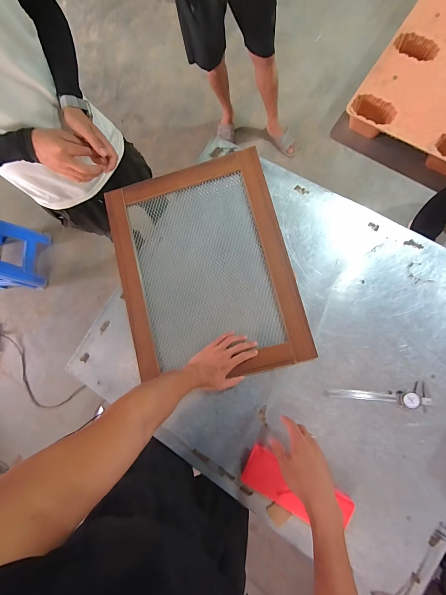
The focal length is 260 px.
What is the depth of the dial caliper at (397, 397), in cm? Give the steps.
Opposite edges: (324, 392), (432, 401)
Physical size ≈ 26.0 cm
Size in pixels = sqrt((432 - 324)^2 + (401 - 392)^2) = 108 px
Depth = focal length * physical size / size in pixels = 260 * 26.0 / 108 = 62.6 cm
